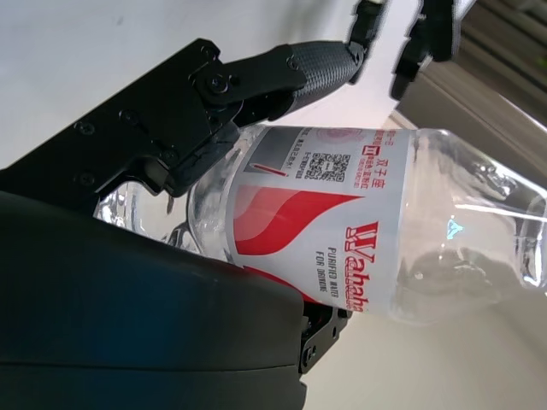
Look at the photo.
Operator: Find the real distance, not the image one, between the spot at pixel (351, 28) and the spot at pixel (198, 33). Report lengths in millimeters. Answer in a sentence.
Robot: The Euclidean distance from the spot at pixel (351, 28) to the spot at pixel (198, 33) measures 189 millimetres.
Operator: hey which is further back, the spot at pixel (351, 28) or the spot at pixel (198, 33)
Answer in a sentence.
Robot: Comparing the spot at pixel (351, 28) with the spot at pixel (198, 33), the object at greater depth is the spot at pixel (351, 28).
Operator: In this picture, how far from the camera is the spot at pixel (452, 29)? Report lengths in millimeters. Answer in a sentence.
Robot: Relative to the camera, the spot at pixel (452, 29) sits at a depth of 265 millimetres.
